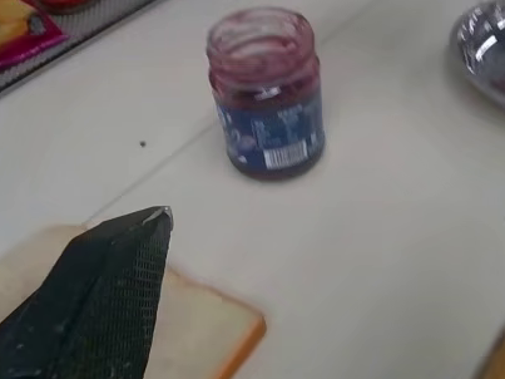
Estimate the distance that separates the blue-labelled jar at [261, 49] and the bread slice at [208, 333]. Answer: 0.132 m
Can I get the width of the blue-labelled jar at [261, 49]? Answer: 0.053 m
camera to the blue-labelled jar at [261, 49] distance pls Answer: 0.239 m
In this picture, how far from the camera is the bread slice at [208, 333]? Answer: 0.211 m
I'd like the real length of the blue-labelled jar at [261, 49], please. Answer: 0.089 m
